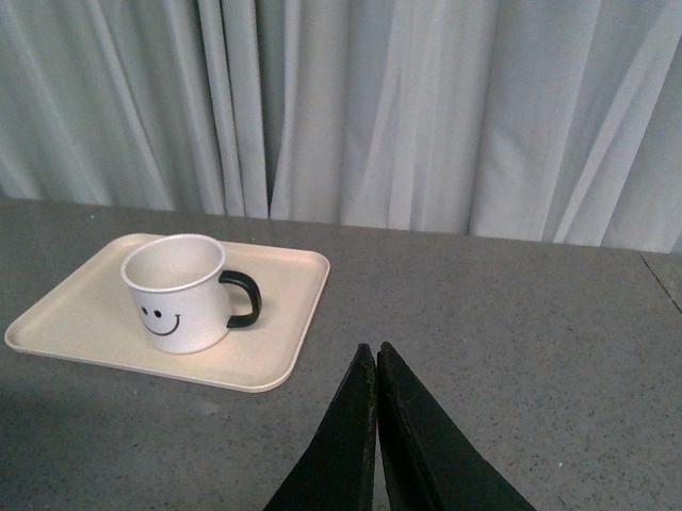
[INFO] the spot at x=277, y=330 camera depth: 44.7 centimeters.
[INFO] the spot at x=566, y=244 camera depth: 59.1 centimeters.
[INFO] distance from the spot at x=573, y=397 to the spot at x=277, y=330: 28.7 centimeters.
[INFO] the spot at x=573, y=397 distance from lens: 37.2 centimeters.
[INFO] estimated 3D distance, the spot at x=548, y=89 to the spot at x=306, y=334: 36.8 centimeters.
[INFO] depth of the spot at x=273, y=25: 50.0 centimeters.
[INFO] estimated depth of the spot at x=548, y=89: 45.3 centimeters.
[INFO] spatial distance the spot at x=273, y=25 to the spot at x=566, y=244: 48.1 centimeters.
